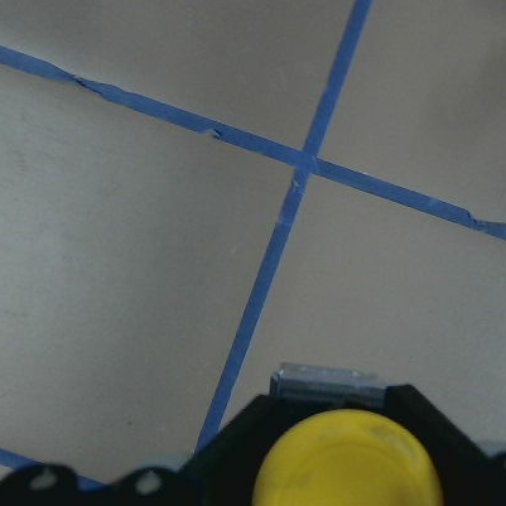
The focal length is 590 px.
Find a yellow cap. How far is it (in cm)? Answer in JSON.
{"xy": [343, 457], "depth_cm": 12.1}
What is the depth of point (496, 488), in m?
0.104
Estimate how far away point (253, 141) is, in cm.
35.8
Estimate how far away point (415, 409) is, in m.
0.141
